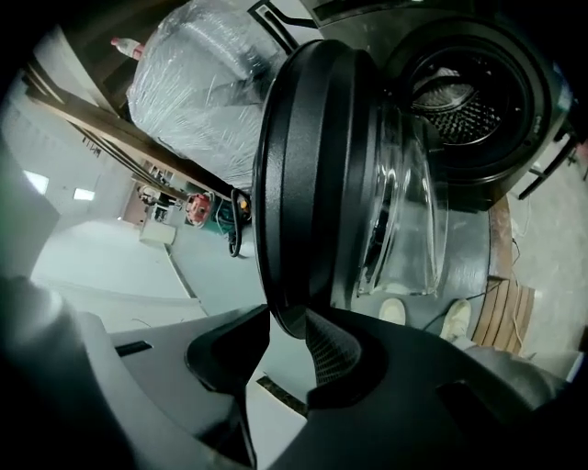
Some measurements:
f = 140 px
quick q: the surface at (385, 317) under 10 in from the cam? No.
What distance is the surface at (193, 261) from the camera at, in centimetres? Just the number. 157.4
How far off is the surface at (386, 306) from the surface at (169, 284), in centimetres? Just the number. 207.8
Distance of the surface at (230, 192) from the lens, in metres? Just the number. 1.230
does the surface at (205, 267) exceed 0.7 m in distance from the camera Yes.
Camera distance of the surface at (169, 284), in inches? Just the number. 51.3
